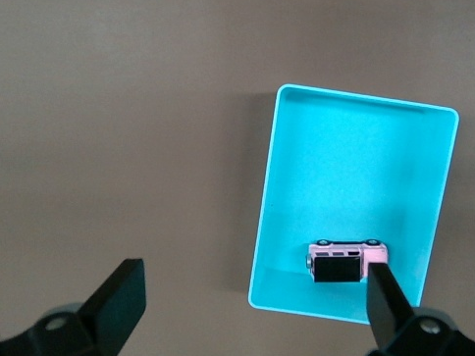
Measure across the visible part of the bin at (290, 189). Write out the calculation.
True size ~ 26.1 cm
Edges: (263, 195), (438, 220)
Size in pixels = sqrt((438 - 263)**2 + (220 - 195)**2) = 177 px
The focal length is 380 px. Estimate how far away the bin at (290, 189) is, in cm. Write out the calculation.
Distance = focal length * true size / size in pixels = 380 * 26.1 / 177 = 56.0 cm
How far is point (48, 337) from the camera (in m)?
0.100
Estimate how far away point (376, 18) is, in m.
0.575
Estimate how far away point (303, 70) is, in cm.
58.9
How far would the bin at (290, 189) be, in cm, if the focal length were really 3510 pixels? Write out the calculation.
Distance = focal length * true size / size in pixels = 3510 * 26.1 / 177 = 517.6 cm
